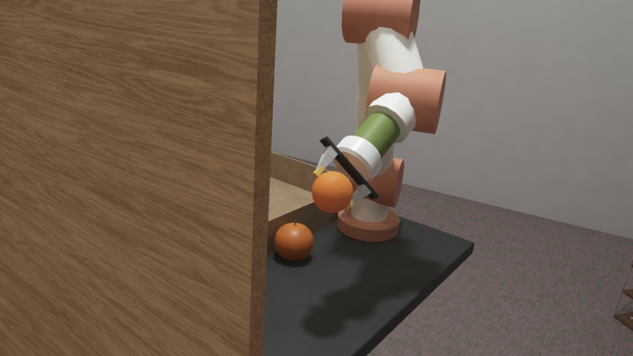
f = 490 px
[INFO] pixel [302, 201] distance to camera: 121 centimeters
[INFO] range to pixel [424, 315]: 234 centimeters
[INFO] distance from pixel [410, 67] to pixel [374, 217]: 37 centimeters
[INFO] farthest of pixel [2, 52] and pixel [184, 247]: Pixel [2, 52]
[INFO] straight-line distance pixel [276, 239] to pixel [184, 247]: 43 centimeters
